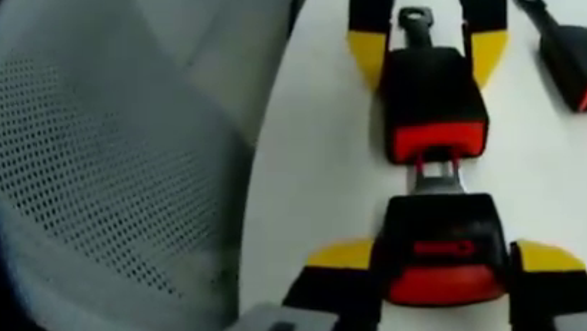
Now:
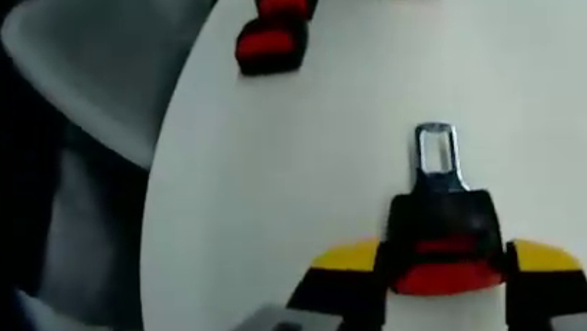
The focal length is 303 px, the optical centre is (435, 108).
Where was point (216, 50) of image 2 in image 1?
[307, 192]
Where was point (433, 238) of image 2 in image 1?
on the gripper
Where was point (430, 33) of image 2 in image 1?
out of view
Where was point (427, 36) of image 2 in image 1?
out of view
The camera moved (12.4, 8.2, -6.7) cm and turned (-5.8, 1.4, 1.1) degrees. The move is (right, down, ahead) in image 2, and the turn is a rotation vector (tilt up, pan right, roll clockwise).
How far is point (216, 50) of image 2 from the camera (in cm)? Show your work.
Same point in image 1: (307, 192)
Lens distortion: too large to triangulate
Depth by eye ≈ 21.3 cm
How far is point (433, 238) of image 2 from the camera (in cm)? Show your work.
Same point in image 1: it moves with the camera, so can't triangulate
Depth by eye ≈ 10.8 cm
